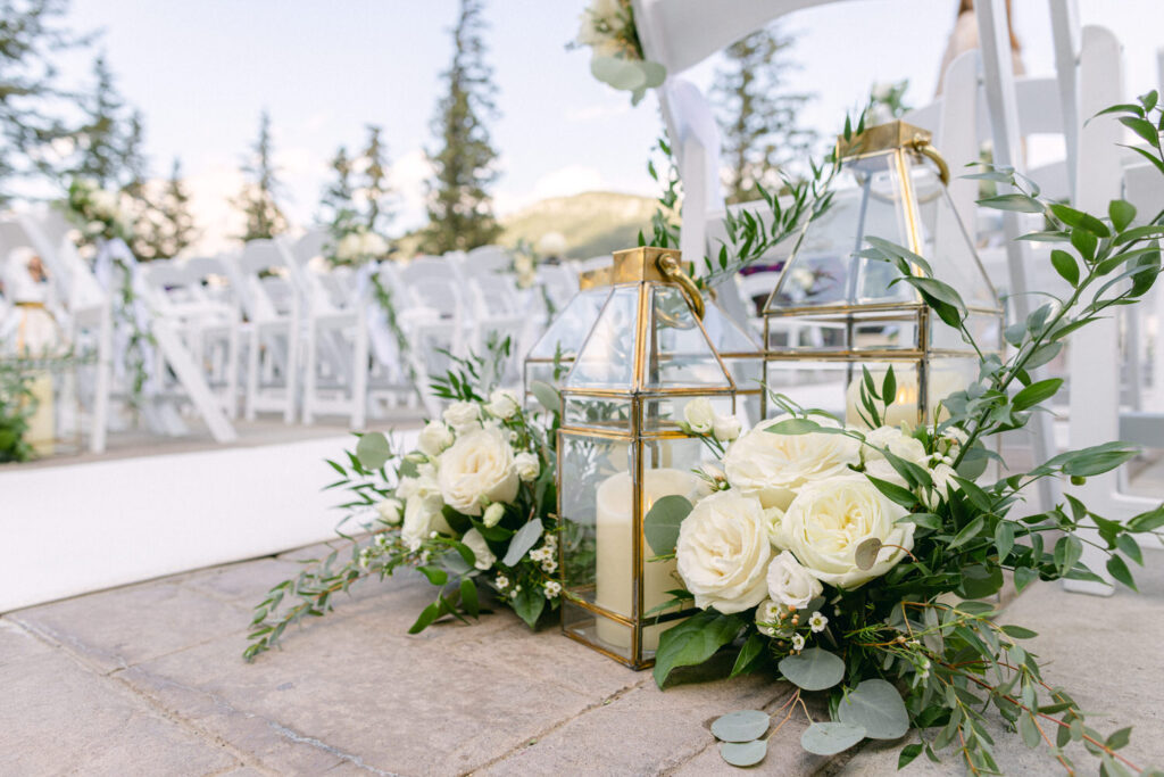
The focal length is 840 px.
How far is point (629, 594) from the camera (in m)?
0.630
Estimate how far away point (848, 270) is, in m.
0.752
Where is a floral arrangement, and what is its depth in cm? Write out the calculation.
Pixel: (443, 513)
Endpoints: (243, 652), (558, 422)
Size in pixels = √((558 - 243)² + (652 - 422)²) = 390 px
Actual size ≈ 34.7 cm
Depth = focal length · actual size / size in pixels = 840 · 34.7 / 390 = 74.7 cm
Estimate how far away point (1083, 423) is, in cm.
83.3
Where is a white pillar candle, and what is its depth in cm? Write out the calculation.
Pixel: (623, 551)
Endpoints: (621, 646), (643, 470)
Size in pixels = √((643 - 621)² + (646 - 470)²) = 177 px
Actual size ≈ 13.6 cm
Depth = focal length · actual size / size in pixels = 840 · 13.6 / 177 = 64.5 cm
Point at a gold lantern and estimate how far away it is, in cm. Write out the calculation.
Pixel: (631, 451)
Endpoints: (607, 653), (659, 248)
Size in pixels = √((659 - 607)² + (653 - 248)²) = 408 px
Actual size ≈ 31.8 cm
Depth = focal length · actual size / size in pixels = 840 · 31.8 / 408 = 65.5 cm
